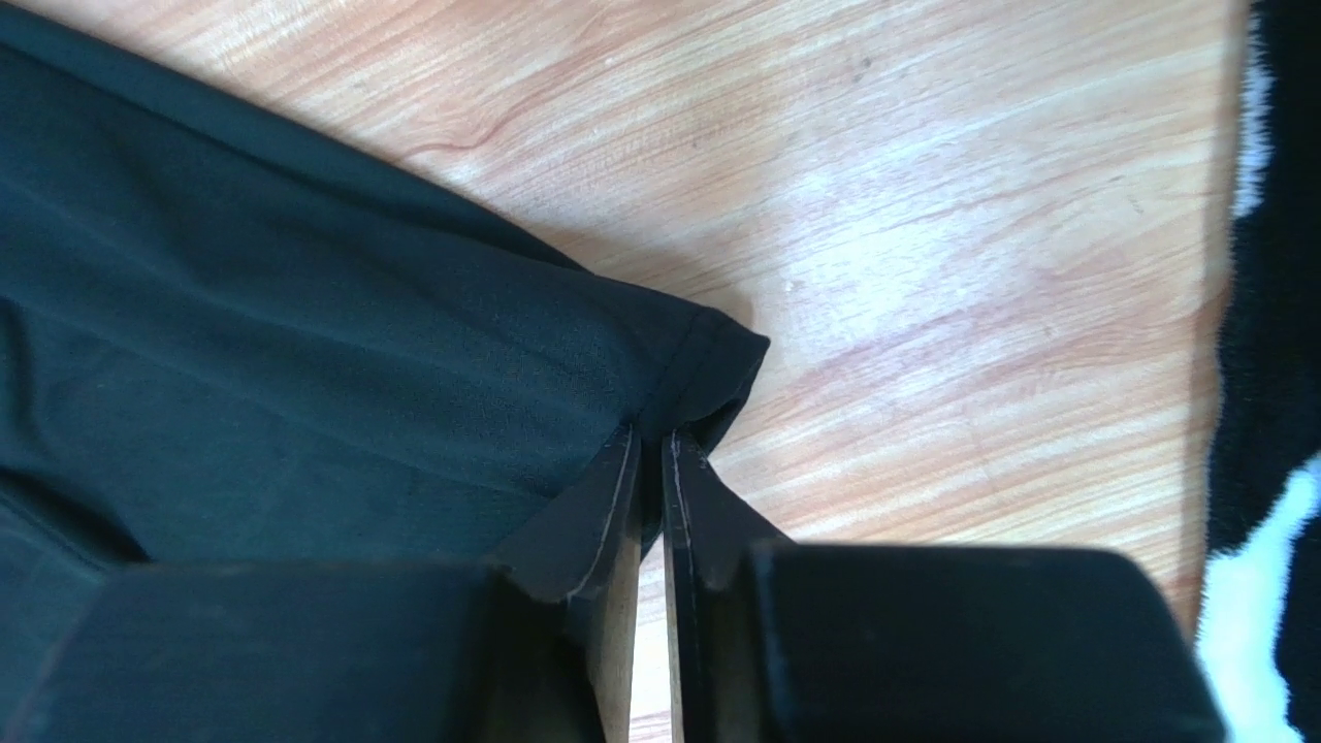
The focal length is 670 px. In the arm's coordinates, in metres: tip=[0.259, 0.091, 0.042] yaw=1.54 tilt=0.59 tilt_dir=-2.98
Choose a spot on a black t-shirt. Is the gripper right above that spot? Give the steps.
Black t-shirt: pixel (323, 369)
Going straight down, the gripper lands at: (663, 402)
Offset right in the picture ≈ -0.090 m
Offset up in the picture ≈ 0.009 m
Picture right, in the arm's axes = (cos(yaw), sin(yaw)) = (cos(1.54), sin(1.54)) = (0.031, 1.000)
Picture up, in the arm's axes = (-sin(yaw), cos(yaw)) = (-1.000, 0.031)
Move = offset right * picture right + offset up * picture up = -0.090 * (0.031, 1.000) + 0.009 * (-1.000, 0.031) = (-0.012, -0.090) m
Goal = tip + move = (0.259, 0.091) + (-0.012, -0.090) = (0.247, 0.001) m
Distance to move = sqrt((-0.012)^2 + (-0.090)^2) = 0.091 m
Lined up (within 0.02 m)? 0.091 >= 0.02, so no
